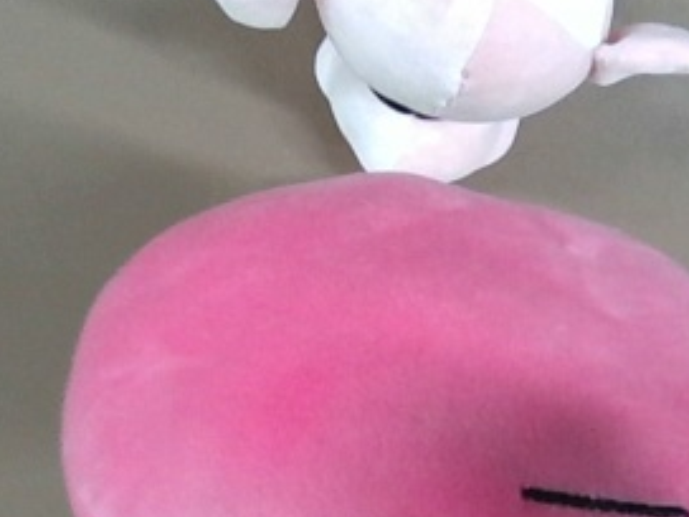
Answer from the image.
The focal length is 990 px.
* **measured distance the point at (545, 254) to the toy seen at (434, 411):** 42mm.
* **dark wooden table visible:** No.
